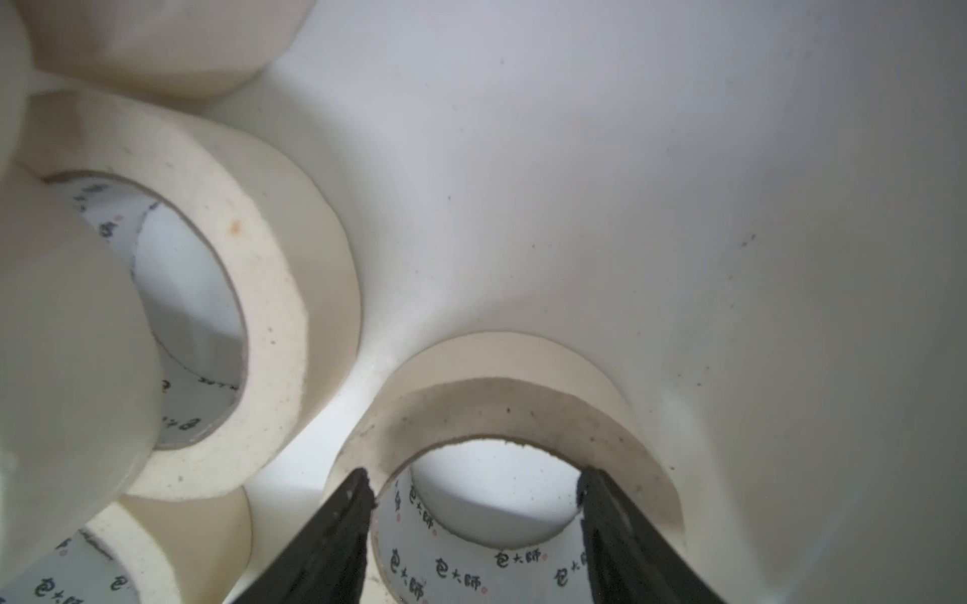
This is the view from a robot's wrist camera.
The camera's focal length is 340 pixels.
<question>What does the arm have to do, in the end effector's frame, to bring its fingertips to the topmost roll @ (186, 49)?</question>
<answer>83 mm to the left; 104 mm up; 52 mm forward</answer>
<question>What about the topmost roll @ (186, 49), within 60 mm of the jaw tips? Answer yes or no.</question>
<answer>no</answer>
